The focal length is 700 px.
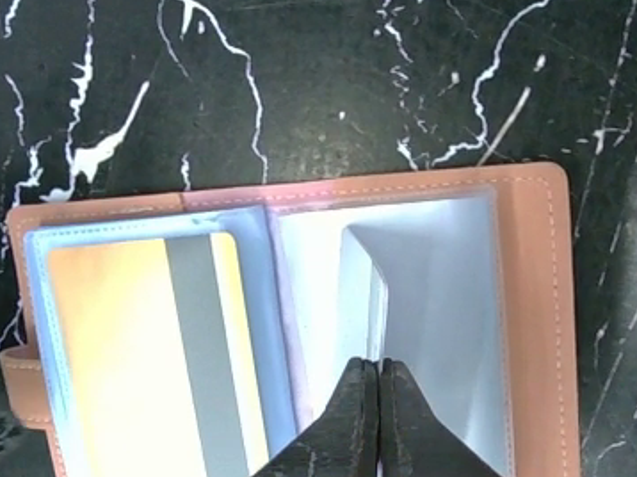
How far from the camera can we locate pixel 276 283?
0.614 ft

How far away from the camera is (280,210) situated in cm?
18.7

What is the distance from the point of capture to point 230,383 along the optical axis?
186mm

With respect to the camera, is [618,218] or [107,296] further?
[107,296]

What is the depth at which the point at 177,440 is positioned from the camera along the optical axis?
193mm

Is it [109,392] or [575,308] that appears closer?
[575,308]

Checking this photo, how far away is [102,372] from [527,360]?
0.376ft

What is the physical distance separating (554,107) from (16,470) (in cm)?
20.2

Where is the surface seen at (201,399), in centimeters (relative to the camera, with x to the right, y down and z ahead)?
(-3.1, 4.4, 18.9)

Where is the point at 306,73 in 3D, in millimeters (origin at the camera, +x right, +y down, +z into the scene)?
(-3, -42, 182)

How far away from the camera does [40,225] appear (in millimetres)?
215

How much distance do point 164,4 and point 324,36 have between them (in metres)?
0.045

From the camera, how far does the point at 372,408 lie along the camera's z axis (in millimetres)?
113

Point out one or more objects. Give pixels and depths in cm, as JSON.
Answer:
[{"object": "gold credit card", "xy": [145, 363], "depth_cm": 19.1}, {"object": "open card holder", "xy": [532, 335], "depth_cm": 17.2}]

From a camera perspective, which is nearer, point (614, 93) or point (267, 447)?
point (614, 93)

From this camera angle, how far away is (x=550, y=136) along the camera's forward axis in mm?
165

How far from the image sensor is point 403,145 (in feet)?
0.580

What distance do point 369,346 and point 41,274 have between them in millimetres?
90
